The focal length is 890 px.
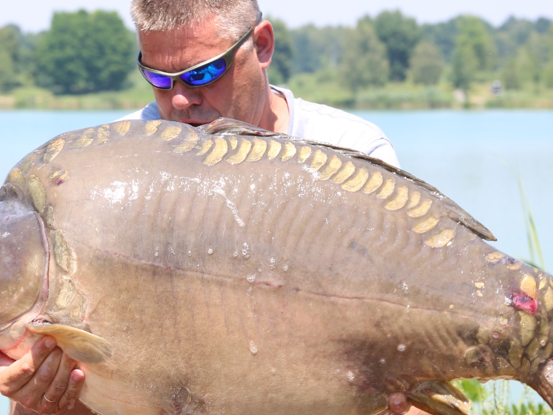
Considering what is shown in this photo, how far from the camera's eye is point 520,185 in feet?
11.9

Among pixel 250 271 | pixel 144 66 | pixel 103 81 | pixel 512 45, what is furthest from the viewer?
pixel 512 45

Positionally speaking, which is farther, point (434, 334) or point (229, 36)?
point (229, 36)

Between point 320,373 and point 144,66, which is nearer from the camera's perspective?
point 320,373

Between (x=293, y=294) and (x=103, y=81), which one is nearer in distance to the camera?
(x=293, y=294)

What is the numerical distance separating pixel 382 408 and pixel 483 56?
47.7 metres

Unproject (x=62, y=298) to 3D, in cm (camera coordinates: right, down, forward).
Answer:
(-44, 19, 181)

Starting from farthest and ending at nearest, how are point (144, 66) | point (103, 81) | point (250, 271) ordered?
point (103, 81) → point (144, 66) → point (250, 271)

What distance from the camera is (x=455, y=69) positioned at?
44057mm

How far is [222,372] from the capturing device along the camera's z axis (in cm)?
184

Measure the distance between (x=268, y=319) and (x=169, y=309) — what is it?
8.0 inches

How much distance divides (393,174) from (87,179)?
66cm

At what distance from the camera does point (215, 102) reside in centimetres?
272

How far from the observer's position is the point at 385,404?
1937mm

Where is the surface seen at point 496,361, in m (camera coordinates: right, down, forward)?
(0.45, 0.31, 1.83)

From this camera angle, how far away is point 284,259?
5.99ft

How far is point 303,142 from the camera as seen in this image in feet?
6.41

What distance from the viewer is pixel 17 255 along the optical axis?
181 centimetres

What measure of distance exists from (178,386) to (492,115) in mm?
33256

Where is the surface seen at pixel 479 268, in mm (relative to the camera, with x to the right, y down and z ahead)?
(412, 124, 1823)

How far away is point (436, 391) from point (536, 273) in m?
0.33

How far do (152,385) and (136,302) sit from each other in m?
0.18

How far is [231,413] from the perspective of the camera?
1.89m
